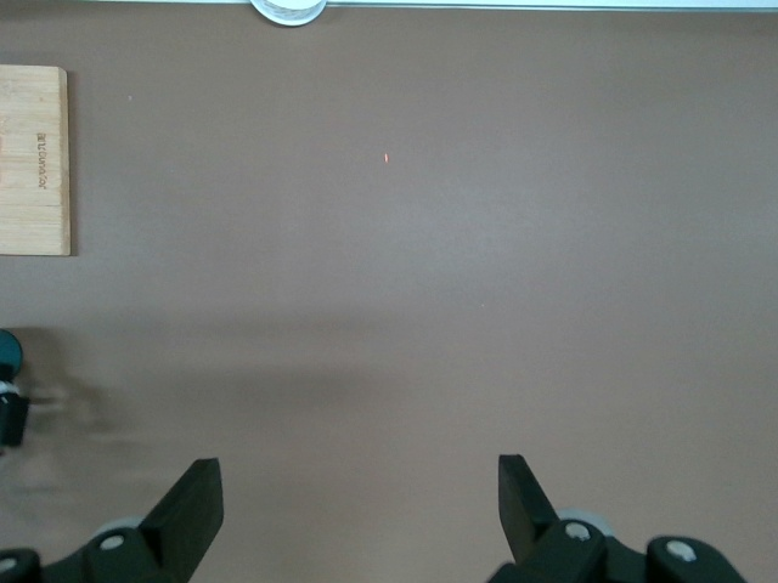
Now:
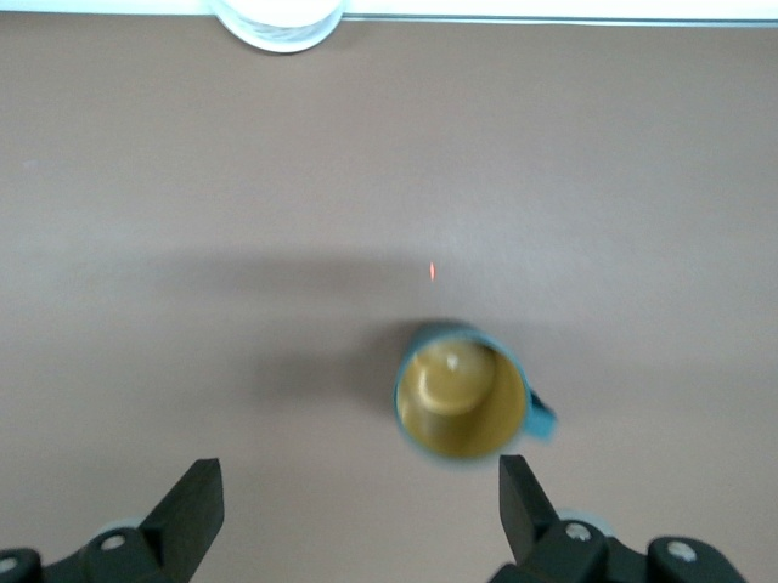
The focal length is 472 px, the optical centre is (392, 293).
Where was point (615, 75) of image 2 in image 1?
[490, 39]
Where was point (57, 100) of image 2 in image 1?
[146, 56]
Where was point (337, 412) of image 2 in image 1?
[330, 247]
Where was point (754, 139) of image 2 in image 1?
[571, 76]
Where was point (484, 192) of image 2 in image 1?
[415, 110]
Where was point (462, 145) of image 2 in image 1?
[401, 81]
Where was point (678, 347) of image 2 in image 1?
[533, 200]
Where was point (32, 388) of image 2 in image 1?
[132, 240]
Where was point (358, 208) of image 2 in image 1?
[339, 121]
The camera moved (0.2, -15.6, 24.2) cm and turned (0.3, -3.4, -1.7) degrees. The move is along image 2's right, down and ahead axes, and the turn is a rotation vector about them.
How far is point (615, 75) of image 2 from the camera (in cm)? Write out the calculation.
Same point in image 1: (490, 39)
Lens distortion: small
With the camera's turn undone = (490, 39) rotated by (-0.3, 3.4, 1.7) degrees = (527, 42)
Parallax in x = 527 − 615 = -88 px
Pixels from centre = 527 − 392 = 135 px
Depth = (focal length × move right − pixels from centre × move ahead) / parallax = (472 × 0.2 − 135 × 24.2) / (-88) = (94.4 − 3267) / (-88) = -3172.6 / (-88) = 36.1 cm
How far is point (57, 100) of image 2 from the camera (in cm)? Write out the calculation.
Same point in image 1: (146, 56)
Lens distortion: small
With the camera's turn undone = (146, 56) rotated by (-0.3, 3.4, 1.7) degrees = (188, 59)
Parallax in x = 188 − 57 = 131 px
Pixels from centre = 188 − 392 = -204 px
Depth = (focal length × move right − pixels from centre × move ahead) / parallax = (472 × 0.2 − (-204) × 24.2) / 131 = (94.4 − (-4936.8)) / 131 = 5031.2 / 131 = 38.4 cm
